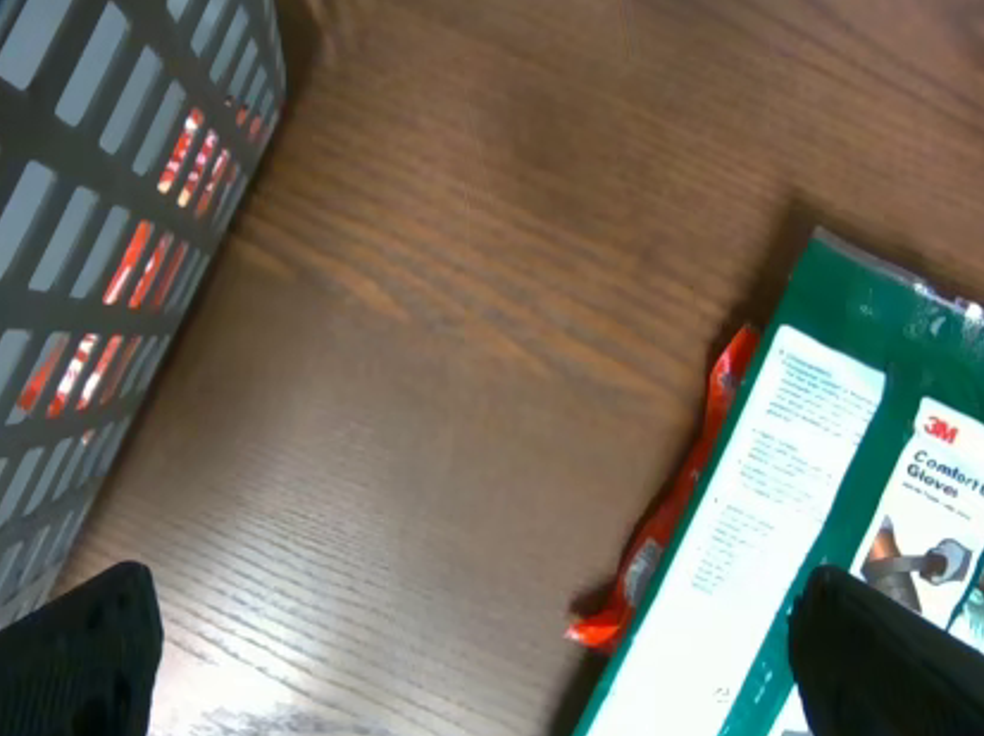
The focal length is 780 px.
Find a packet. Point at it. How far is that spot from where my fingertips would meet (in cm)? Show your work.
Where the fingertips would meet: at (462, 606), depth ~ 9.5 cm
Packet: at (599, 630), depth ~ 36.0 cm
Forward = object depth - fingertip depth = 36.0 - 9.5 = 26.5 cm
Right of the fingertips ~ 6.1 cm
Down from the fingertips ~ 10.5 cm
Distance = sqrt(forward**2 + right**2 + down**2) = sqrt(26.5**2 + 6.1**2 + 10.5**2) = 29.1 cm
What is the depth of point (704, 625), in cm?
32.4
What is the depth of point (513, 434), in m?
0.370
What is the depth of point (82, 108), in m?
0.163
